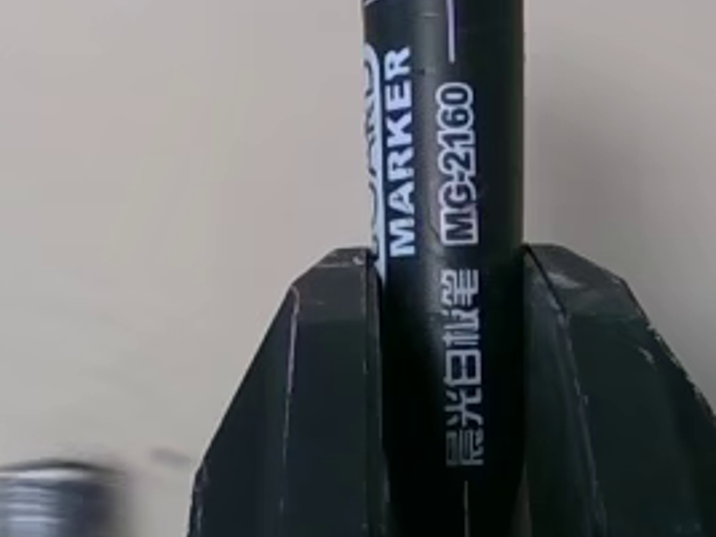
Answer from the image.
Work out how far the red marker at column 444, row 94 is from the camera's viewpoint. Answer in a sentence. The red marker at column 444, row 94 has a depth from the camera of 11.1 cm.
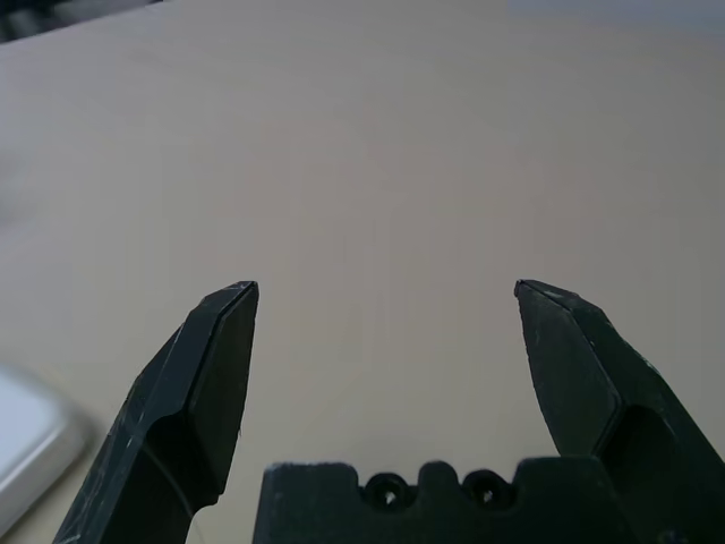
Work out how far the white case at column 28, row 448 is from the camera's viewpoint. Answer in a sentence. The white case at column 28, row 448 has a depth from the camera of 22.1 cm.
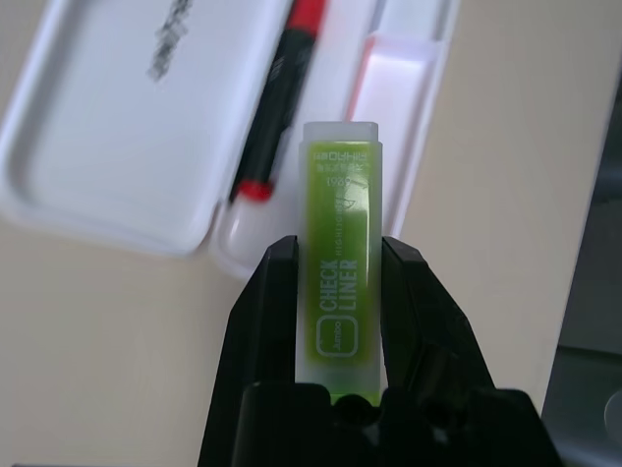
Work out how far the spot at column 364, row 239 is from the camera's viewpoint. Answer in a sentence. The spot at column 364, row 239 has a depth from the camera of 11.0 cm.
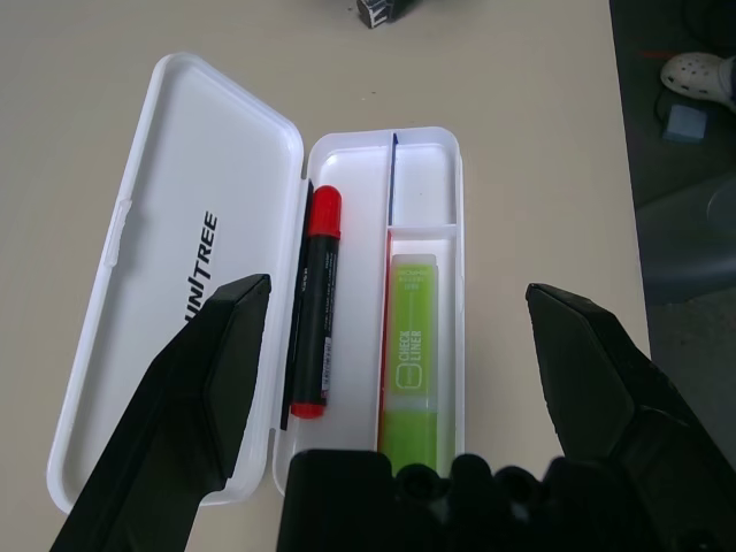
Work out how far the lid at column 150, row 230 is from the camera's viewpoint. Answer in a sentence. The lid at column 150, row 230 has a depth from the camera of 19.2 cm.
